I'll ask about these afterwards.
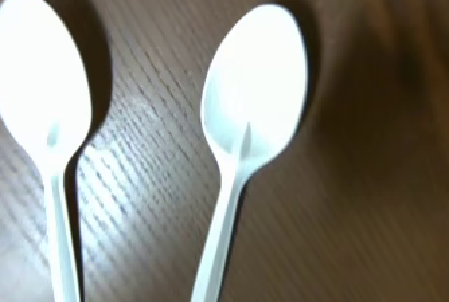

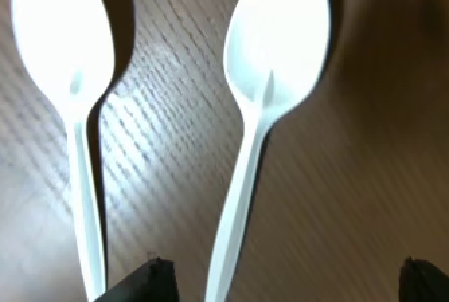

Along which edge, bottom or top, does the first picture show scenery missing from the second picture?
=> top
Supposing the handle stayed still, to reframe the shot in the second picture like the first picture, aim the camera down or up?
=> up
